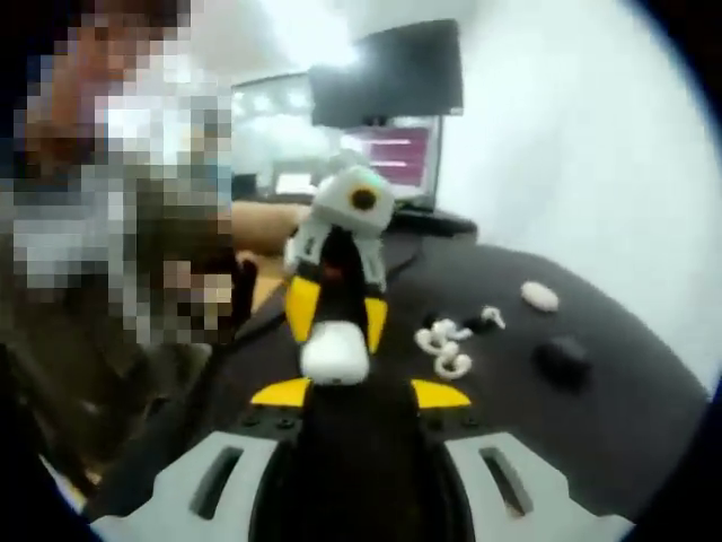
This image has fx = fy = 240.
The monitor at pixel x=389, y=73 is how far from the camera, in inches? 22.5 inches
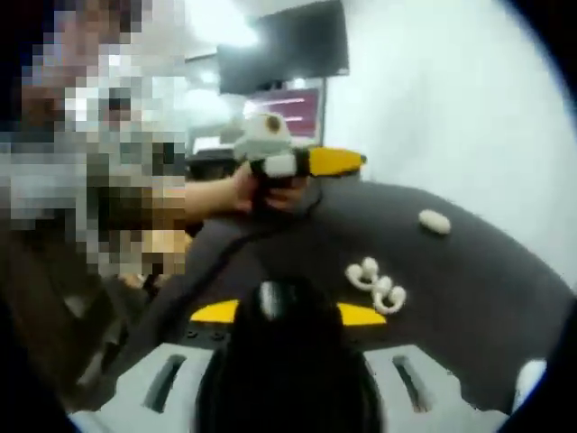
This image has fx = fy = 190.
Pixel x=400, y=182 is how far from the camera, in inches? 33.0 inches
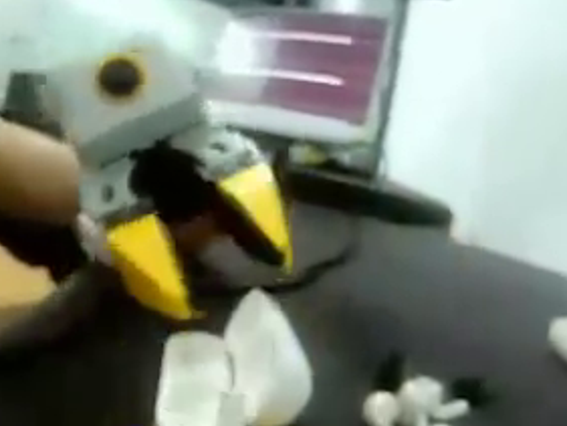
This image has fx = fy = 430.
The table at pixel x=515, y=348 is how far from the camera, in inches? 10.5 inches
